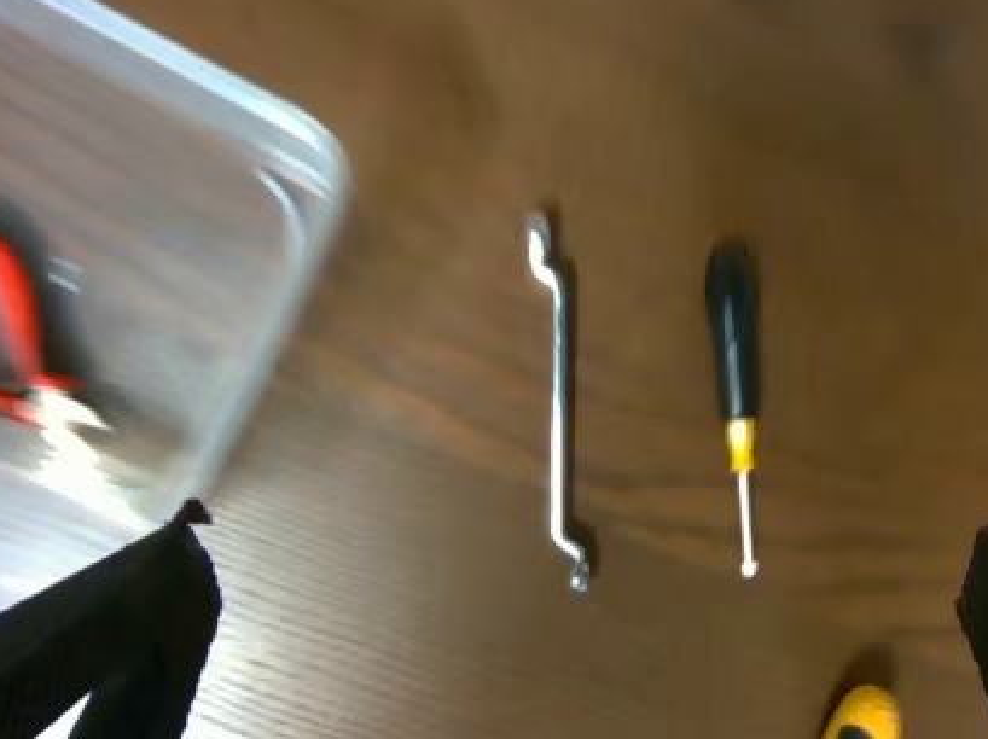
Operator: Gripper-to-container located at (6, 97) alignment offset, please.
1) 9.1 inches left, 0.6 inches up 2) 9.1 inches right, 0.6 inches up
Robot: 1
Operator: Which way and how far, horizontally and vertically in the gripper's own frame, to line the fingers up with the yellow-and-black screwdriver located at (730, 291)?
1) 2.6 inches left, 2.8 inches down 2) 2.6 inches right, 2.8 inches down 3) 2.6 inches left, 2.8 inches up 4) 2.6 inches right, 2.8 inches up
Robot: 2
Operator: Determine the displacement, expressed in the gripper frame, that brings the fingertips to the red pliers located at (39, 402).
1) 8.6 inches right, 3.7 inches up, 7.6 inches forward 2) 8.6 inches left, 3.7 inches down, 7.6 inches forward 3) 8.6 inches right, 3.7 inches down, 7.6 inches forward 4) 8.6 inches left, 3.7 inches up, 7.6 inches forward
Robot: 2
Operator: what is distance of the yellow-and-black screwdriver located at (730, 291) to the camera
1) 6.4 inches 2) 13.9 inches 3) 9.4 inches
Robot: 2
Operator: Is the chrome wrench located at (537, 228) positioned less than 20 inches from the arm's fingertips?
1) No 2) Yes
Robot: 2
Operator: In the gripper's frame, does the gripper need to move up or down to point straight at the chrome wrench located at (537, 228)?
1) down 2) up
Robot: 1
